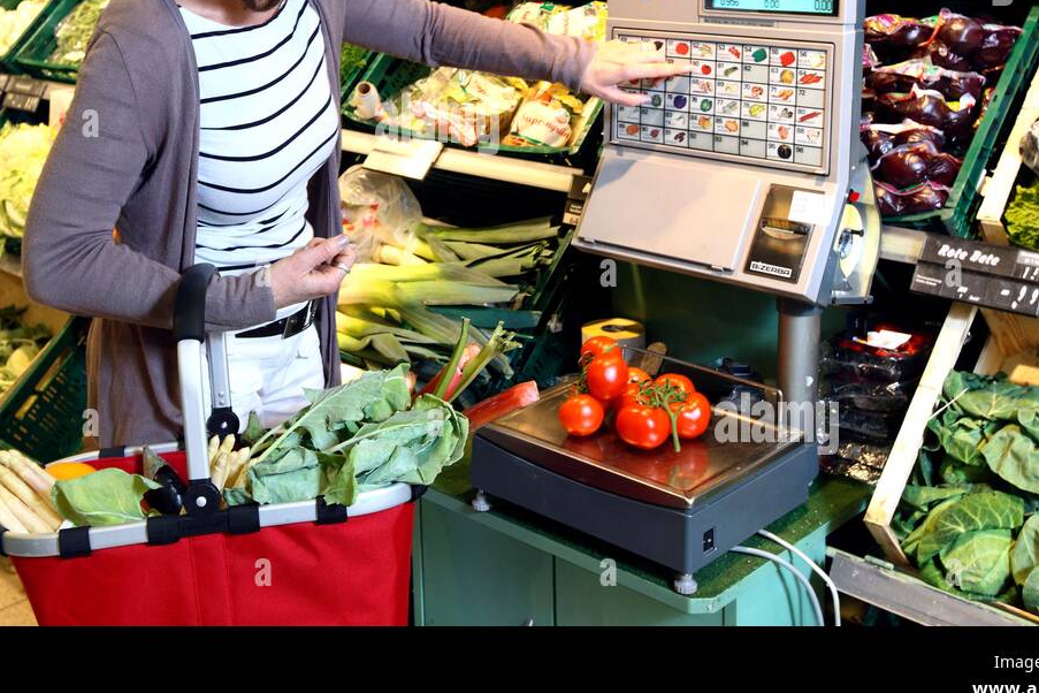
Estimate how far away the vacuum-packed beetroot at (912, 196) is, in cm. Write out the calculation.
Edge pixels: (876, 198), (949, 196)
Actual size ≈ 12.5 cm
Size in pixels = √((949 - 876)² + (198 - 196)²) = 73 px
Focal length ≈ 1330 px
Distance from the camera = focal length × actual size / size in pixels = 1330 × 12.5 / 73 = 227.7 cm
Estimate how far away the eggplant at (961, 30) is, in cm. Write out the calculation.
Edge pixels: (936, 27), (982, 41)
Actual size ≈ 9.1 cm
Size in pixels = √((982 - 936)² + (41 - 27)²) = 48 px
Distance from the camera = focal length × actual size / size in pixels = 1330 × 9.1 / 48 = 252.1 cm
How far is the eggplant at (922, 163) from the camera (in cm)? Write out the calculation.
Edge pixels: (871, 166), (961, 163)
Actual size ≈ 15.6 cm
Size in pixels = √((961 - 871)² + (166 - 163)²) = 90 px
Distance from the camera = focal length × actual size / size in pixels = 1330 × 15.6 / 90 = 230.5 cm
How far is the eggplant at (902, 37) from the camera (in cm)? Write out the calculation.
Edge pixels: (863, 29), (934, 29)
Actual size ≈ 13.5 cm
Size in pixels = 934 - 863 = 71 px
Distance from the camera = focal length × actual size / size in pixels = 1330 × 13.5 / 71 = 252.9 cm
